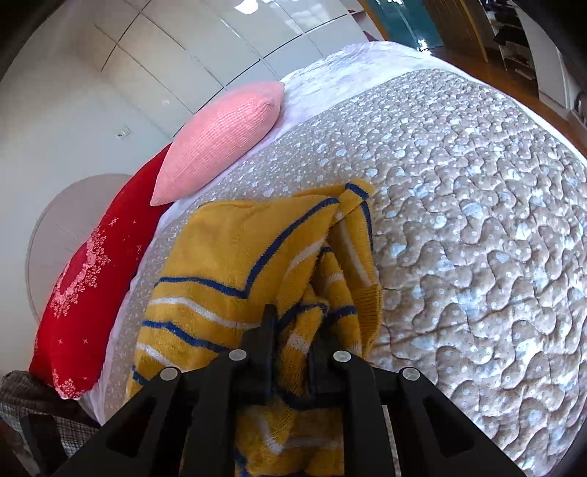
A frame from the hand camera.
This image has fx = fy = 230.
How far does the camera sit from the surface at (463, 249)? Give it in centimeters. approx. 10.4 cm
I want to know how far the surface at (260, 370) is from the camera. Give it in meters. approx. 0.068 m
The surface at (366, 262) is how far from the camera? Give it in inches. approx. 4.9 in
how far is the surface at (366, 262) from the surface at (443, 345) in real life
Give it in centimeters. approx. 6.5 cm
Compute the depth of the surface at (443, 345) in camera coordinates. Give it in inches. approx. 3.5 in
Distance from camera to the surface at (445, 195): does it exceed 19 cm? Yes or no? no
